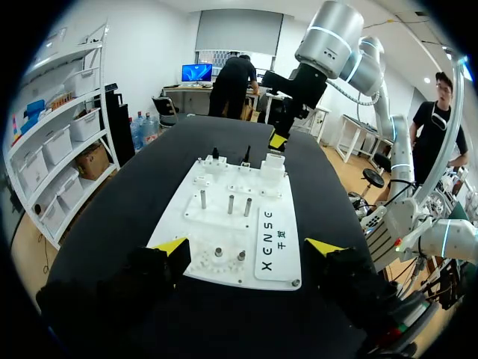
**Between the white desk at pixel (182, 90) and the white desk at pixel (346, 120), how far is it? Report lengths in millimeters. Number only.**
3007

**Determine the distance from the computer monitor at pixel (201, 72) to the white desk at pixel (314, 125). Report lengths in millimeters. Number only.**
2419

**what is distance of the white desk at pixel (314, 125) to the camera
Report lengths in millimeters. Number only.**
2710

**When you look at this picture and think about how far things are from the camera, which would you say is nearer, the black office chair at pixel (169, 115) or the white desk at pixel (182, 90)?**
black office chair

